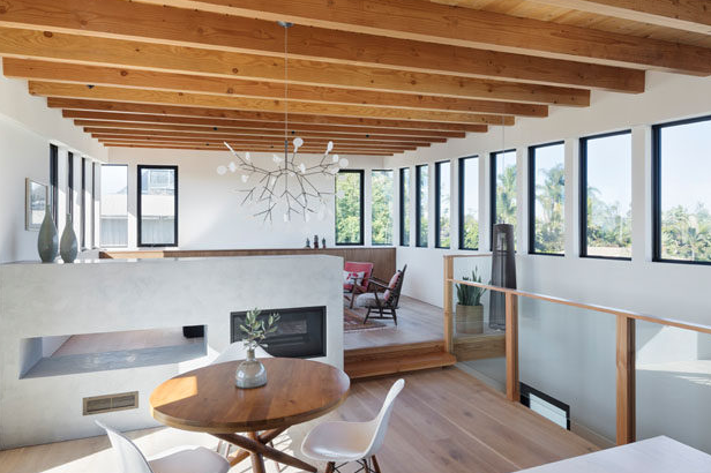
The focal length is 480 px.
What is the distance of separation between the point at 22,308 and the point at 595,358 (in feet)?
14.5

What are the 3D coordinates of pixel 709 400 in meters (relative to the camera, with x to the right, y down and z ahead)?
(2.13, 0.99, 2.83)

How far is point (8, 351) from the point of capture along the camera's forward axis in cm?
369

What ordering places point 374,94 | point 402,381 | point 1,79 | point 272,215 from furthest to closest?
point 272,215, point 374,94, point 1,79, point 402,381

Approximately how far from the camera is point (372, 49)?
368 cm

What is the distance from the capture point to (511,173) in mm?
6753

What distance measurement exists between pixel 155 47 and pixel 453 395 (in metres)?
3.96

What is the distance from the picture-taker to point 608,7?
274 centimetres

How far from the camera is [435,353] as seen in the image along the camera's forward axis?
5.60 meters

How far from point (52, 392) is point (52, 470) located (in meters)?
0.67

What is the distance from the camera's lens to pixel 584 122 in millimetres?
5480

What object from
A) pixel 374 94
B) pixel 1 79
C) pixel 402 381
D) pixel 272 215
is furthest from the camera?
pixel 272 215

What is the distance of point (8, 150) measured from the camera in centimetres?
398

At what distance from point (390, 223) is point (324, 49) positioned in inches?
244

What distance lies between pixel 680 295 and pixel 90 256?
7.40 meters

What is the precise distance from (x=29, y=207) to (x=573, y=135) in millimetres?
5744

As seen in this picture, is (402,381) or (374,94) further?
(374,94)

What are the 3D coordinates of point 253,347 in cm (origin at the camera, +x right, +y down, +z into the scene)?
(-60, 65, 281)

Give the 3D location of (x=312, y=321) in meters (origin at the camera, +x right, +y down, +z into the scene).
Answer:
(-0.42, 0.83, 4.70)

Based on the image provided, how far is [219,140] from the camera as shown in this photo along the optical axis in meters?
7.62

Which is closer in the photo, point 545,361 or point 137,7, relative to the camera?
point 137,7

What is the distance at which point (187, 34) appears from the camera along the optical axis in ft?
10.5

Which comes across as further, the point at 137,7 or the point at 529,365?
the point at 529,365
